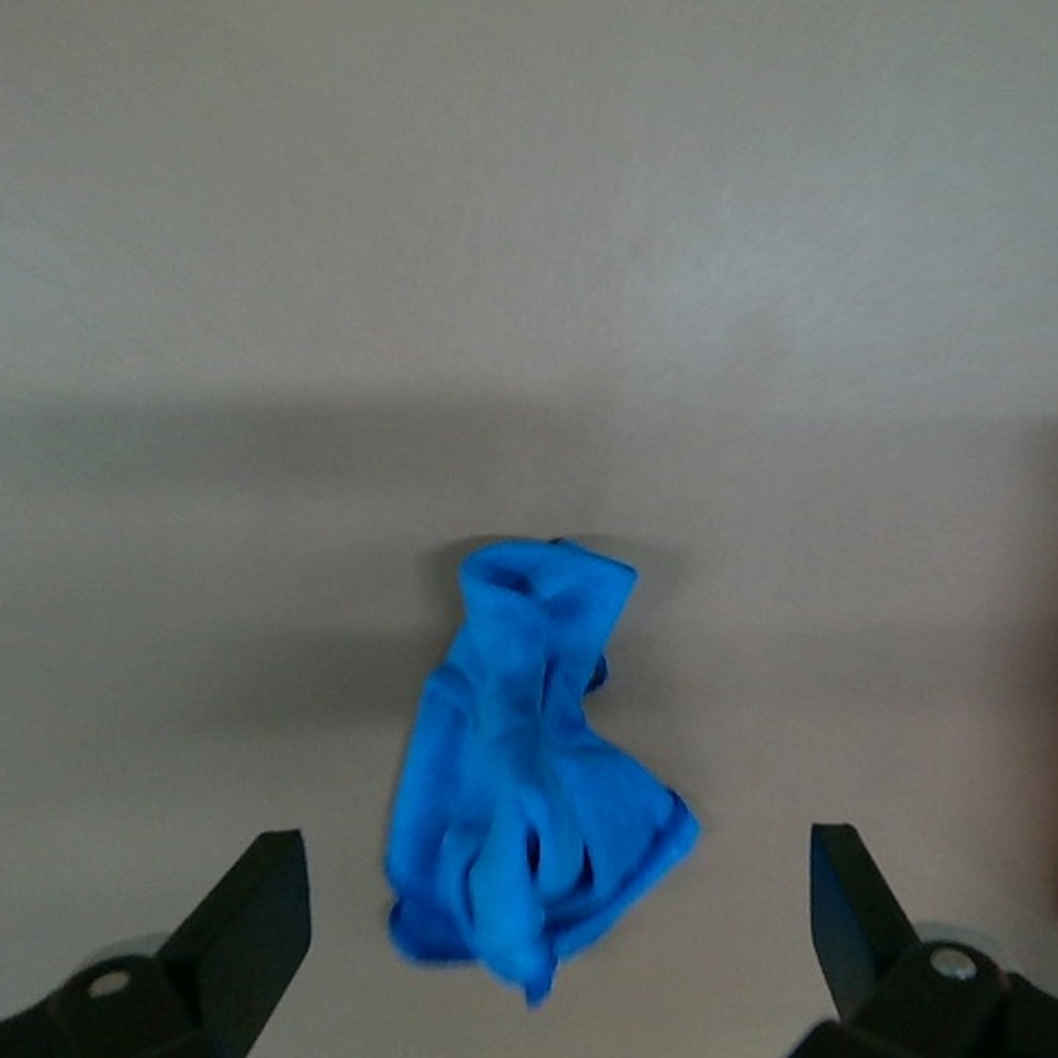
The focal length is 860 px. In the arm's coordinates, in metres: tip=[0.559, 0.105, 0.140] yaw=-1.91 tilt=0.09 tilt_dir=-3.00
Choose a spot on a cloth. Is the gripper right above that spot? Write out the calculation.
Cloth: at (534, 761)
Where the gripper would land: (564, 657)
Error right in the image ~ -0.009 m
Error up in the image ~ -0.028 m
Image right, in the arm's axes = (cos(yaw), sin(yaw)) = (cos(-1.91), sin(-1.91)) = (-0.333, -0.943)
Image up, in the arm's axes = (-sin(yaw), cos(yaw)) = (0.943, -0.333)
Move = error right * image right + error up * image up = -0.009 * (-0.333, -0.943) + (-0.028) * (0.943, -0.333) = (-0.023, 0.018) m
Goal = tip + move = (0.559, 0.105) + (-0.023, 0.018) = (0.536, 0.123) m
Distance to move = sqrt((-0.023)**2 + 0.018**2) = 0.029 m
Lined up (within 0.02 m)? 0.029 >= 0.02, so no
